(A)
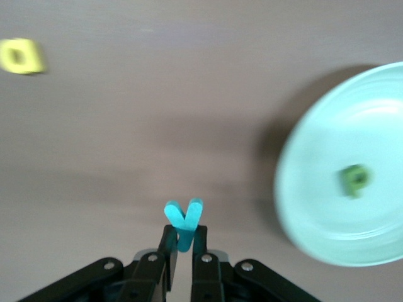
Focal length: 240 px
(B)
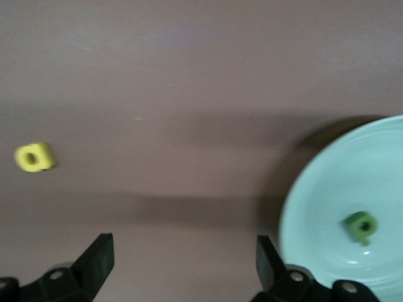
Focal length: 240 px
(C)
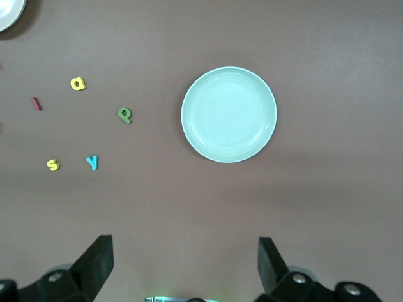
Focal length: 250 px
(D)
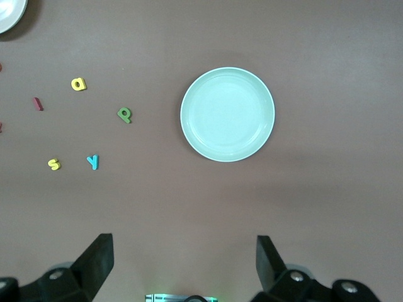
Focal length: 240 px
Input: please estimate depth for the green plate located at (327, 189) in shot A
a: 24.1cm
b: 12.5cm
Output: a: 24.1cm
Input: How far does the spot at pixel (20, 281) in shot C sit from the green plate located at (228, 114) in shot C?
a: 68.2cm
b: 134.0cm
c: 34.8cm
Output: a: 68.2cm
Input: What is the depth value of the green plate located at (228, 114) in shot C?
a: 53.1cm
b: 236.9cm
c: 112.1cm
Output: a: 53.1cm
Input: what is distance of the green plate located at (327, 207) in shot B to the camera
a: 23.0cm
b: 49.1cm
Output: a: 23.0cm
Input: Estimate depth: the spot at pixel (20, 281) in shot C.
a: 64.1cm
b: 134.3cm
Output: a: 64.1cm
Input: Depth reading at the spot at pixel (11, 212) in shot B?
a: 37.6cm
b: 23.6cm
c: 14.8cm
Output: b: 23.6cm
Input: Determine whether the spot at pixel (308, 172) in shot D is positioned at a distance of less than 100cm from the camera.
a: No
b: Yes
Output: b: Yes
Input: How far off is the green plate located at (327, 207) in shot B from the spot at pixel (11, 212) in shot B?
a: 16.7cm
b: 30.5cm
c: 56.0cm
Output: b: 30.5cm
